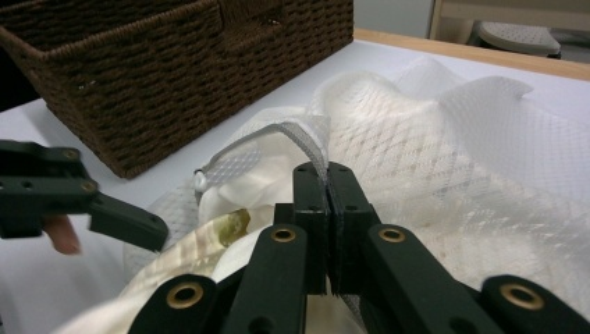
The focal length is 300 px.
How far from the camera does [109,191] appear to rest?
0.896 ft

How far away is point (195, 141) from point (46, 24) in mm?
270

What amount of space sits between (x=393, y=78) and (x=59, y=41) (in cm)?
43.0

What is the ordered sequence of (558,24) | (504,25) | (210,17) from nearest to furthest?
1. (210,17)
2. (558,24)
3. (504,25)

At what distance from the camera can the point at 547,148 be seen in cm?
24.5

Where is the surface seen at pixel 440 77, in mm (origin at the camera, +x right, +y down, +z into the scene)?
(161, -99, 333)

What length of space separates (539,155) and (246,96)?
0.28 m

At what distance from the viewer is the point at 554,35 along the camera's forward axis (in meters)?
1.54

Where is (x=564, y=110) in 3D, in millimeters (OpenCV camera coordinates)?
(249, -52, 277)

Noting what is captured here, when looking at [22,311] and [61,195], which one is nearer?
[61,195]

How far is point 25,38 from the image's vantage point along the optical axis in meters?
0.37

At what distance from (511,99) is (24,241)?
44.4 centimetres

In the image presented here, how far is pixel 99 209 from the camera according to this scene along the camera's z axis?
148 mm

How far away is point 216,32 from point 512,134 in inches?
11.10

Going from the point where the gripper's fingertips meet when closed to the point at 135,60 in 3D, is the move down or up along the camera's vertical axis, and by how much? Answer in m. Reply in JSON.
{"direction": "up", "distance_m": 0.093}

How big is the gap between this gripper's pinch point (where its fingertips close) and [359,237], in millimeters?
38

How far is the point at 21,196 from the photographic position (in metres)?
0.13

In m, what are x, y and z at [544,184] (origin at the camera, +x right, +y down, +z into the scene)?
(0.182, 0.013, 0.218)

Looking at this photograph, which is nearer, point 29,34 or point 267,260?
point 267,260

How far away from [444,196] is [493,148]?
0.09 meters

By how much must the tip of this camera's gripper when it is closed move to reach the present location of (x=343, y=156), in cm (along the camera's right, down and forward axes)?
(2.6, -1.4, 10.4)

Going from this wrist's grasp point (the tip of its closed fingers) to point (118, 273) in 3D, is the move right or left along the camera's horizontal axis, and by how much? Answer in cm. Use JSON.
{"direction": "left", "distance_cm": 13.0}

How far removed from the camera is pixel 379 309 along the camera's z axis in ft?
0.22

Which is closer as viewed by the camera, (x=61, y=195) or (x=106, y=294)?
(x=61, y=195)

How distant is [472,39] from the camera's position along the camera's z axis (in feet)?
5.37

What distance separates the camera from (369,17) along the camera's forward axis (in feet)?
4.78

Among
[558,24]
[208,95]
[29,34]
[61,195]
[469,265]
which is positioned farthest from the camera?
[558,24]
